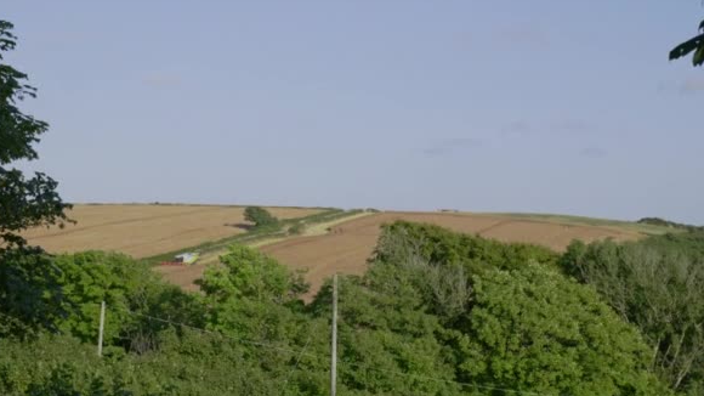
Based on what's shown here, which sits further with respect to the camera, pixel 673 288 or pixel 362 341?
pixel 673 288

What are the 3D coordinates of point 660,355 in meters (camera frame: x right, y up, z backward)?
(18.84, -9.58, -62.54)

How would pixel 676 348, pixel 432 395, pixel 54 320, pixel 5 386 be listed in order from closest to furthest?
pixel 54 320, pixel 5 386, pixel 432 395, pixel 676 348

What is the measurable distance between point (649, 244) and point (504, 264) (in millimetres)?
12830

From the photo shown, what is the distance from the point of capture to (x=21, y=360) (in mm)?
33714

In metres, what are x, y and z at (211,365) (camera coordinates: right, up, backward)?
(-7.10, -8.45, -52.01)

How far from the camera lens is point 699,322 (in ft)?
200

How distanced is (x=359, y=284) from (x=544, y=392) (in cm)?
1447

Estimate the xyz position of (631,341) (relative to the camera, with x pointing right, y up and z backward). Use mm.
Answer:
(14915, -7667, -54679)

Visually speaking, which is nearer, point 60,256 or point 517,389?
point 517,389

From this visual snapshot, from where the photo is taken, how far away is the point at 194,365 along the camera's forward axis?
1931 inches

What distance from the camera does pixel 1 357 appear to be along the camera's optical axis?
34.2 m

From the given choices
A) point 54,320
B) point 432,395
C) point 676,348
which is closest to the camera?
point 54,320

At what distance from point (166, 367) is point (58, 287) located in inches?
1140

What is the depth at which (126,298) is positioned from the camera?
66.0 m

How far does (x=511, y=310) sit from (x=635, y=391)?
25.1 ft

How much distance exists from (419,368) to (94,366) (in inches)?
815

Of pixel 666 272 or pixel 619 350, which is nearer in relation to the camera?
pixel 619 350

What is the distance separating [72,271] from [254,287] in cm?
1298

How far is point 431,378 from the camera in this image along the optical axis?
51.9 m

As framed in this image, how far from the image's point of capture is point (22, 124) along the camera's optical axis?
59.1 ft

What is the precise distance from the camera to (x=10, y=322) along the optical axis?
17.4 m

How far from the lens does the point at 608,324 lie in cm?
5469
